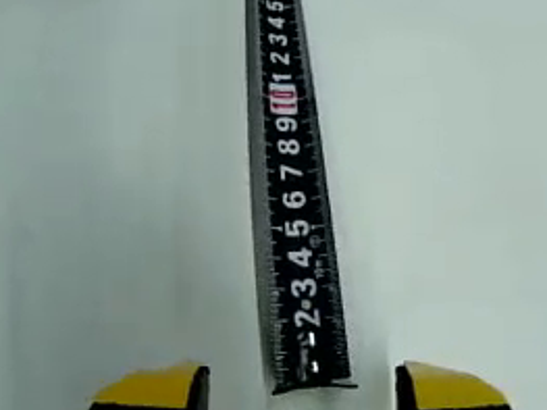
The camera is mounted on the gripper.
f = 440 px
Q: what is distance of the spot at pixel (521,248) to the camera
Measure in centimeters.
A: Approximately 15.4 cm.
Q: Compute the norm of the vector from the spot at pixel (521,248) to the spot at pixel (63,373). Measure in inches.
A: That's roughly 7.2 in.
